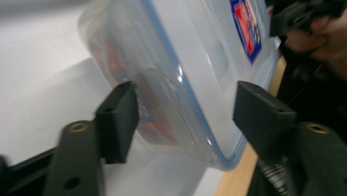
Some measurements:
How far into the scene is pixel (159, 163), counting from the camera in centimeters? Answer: 14.8 centimeters.
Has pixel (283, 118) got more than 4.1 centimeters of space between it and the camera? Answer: Yes.
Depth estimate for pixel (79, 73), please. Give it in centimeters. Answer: 14.1 centimeters.
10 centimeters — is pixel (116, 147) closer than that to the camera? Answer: Yes.
